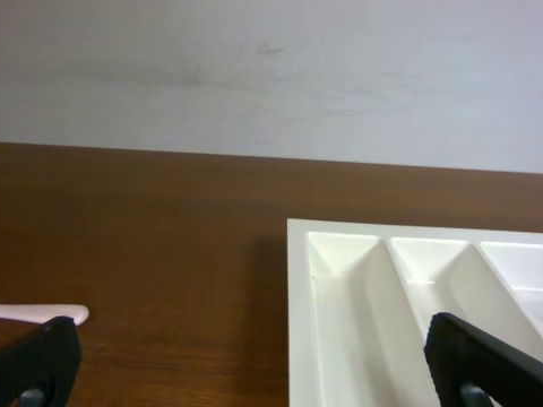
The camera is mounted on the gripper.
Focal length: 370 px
Compare the spot at pixel (307, 377) with the spot at pixel (499, 373): which one is closer to the camera?
A) the spot at pixel (499, 373) B) the spot at pixel (307, 377)
A) the spot at pixel (499, 373)
Tell me how far into the scene the spot at pixel (31, 140) sits, measured from the camera.
A) 62.0 cm B) 29.2 cm
A) 62.0 cm
Tell me the distance from the camera to the spot at pixel (518, 101).
A) 56.3 cm B) 21.3 cm C) 34.7 cm D) 13.1 cm
A) 56.3 cm
Depth of the spot at pixel (541, 284) from the viewer?
A) 69.5 cm B) 35.9 cm
B) 35.9 cm
The spot at pixel (432, 183) closer than 40 cm to the lens?
A) No B) Yes
A) No
How much is the distance from the spot at pixel (518, 101) to the spot at pixel (541, 284)?
A) 134.5 cm B) 16.2 cm C) 66.5 cm D) 32.9 cm
D) 32.9 cm
